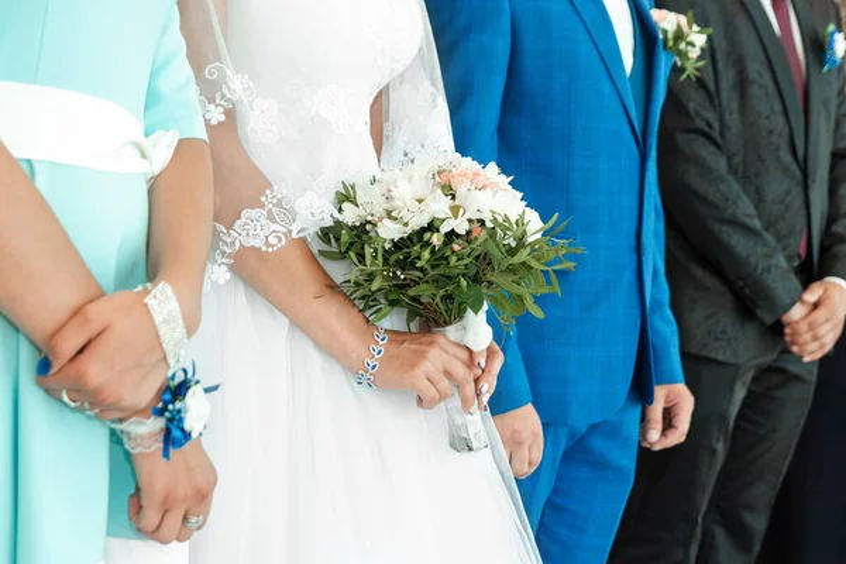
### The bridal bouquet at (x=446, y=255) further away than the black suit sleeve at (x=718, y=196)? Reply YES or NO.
NO

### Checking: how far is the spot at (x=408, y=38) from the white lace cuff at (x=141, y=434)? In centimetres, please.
57.4 centimetres

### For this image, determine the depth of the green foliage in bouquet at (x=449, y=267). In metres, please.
1.510 metres

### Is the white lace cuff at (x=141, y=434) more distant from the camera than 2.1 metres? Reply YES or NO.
NO

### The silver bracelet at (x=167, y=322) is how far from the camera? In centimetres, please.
128.1 centimetres

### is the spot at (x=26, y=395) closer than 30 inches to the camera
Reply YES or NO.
NO

